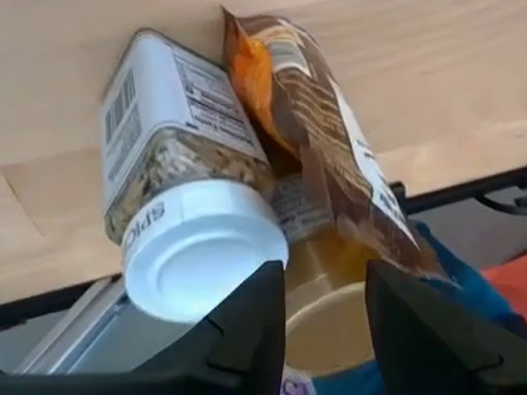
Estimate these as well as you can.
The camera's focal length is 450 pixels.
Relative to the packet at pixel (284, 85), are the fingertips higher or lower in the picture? The fingertips are lower in the picture.
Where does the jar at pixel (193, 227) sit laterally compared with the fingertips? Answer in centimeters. Around 3.0 centimeters left.
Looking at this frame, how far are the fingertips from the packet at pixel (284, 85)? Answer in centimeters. 6.2 centimeters away.
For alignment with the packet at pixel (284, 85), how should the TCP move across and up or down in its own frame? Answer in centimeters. It's 0.8 centimeters left and 4.2 centimeters up.
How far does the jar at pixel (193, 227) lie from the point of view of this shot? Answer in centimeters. That's 10.7 centimeters.
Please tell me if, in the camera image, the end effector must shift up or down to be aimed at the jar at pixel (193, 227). I'd say up.
